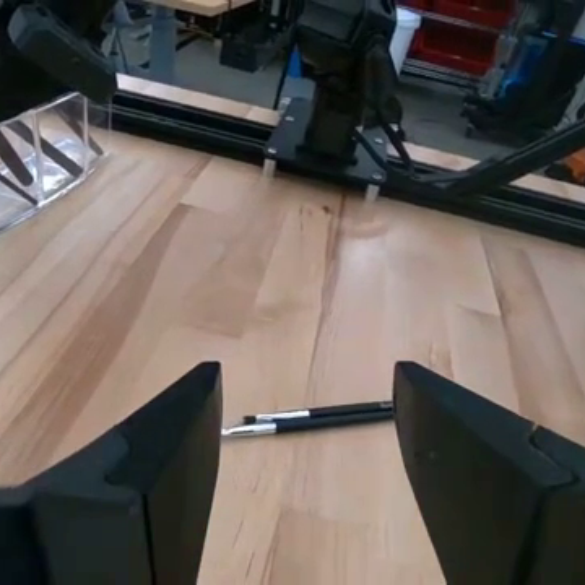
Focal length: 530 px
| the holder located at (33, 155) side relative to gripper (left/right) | left |
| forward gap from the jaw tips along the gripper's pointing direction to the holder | 32.6 cm |
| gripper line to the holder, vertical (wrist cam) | up 2.0 cm |
